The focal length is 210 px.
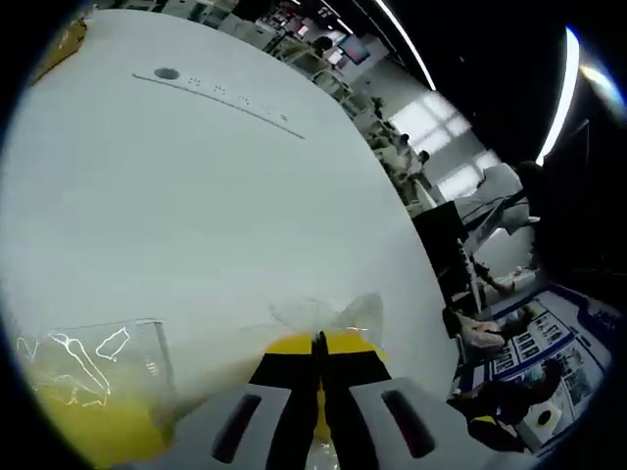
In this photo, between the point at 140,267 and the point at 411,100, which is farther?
the point at 411,100

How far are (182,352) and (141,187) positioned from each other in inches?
4.38

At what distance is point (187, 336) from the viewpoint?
9.0 centimetres

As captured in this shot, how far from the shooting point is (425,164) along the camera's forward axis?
13.661 feet

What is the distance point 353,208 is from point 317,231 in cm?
12.1

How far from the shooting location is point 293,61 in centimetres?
173.6

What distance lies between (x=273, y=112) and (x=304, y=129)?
70 millimetres

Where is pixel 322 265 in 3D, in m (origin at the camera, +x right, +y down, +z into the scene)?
(0.005, 0.030, 0.205)

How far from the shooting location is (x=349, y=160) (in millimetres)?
447

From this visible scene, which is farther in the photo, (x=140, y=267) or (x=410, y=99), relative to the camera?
(x=410, y=99)

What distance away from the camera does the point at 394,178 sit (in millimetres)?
3719

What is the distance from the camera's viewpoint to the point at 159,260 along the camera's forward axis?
0.10 metres

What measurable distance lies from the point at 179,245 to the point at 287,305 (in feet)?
0.30

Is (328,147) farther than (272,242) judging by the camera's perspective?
Yes

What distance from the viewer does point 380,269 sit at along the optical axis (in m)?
0.29

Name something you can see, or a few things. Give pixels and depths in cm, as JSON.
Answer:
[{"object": "white desk", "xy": [196, 196], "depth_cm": 13.7}]

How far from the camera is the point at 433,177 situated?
407.9 centimetres

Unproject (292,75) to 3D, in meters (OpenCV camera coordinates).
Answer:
(-0.087, -0.560, 0.566)
